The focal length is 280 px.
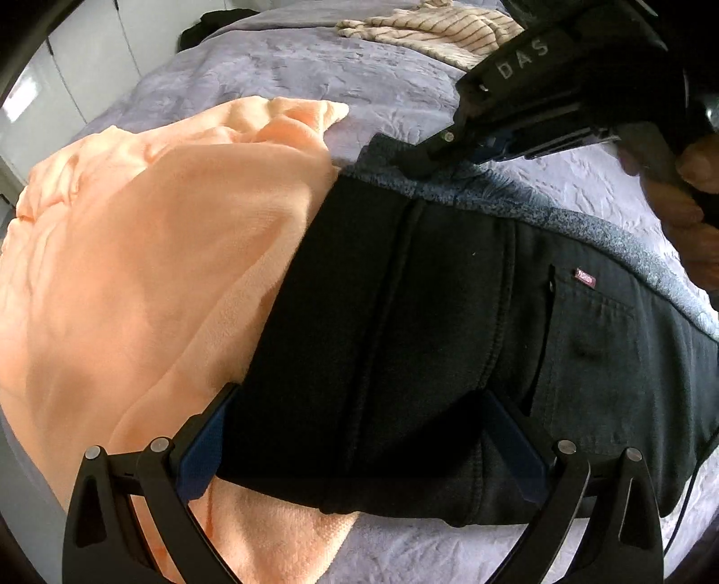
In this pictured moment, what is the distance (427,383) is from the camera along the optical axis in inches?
3.88

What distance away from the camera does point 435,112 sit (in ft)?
0.64

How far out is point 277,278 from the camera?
0.361ft

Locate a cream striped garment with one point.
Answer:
[441, 32]

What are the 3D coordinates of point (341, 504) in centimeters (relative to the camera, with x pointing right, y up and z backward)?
(-0.8, -7.4, -8.5)

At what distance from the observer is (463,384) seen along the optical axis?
10.0 centimetres

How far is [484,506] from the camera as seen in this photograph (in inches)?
3.22

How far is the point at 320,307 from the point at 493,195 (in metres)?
0.11

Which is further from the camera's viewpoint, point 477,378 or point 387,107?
point 387,107

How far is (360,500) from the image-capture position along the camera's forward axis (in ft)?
0.28

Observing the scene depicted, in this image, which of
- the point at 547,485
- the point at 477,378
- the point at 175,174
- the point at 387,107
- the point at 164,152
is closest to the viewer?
the point at 547,485

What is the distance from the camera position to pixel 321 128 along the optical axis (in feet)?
0.55

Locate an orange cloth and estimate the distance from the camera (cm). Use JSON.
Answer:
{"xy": [148, 251], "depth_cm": 12.3}

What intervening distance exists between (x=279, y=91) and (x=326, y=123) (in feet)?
0.37

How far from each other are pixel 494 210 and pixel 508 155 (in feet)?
0.11

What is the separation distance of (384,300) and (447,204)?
0.210 feet

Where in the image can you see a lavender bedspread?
(314, 67)

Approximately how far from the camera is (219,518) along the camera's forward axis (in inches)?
3.15

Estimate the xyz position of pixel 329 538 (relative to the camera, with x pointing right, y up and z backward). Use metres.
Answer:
(-0.013, -0.095, -0.084)

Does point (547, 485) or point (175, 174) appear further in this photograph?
point (175, 174)
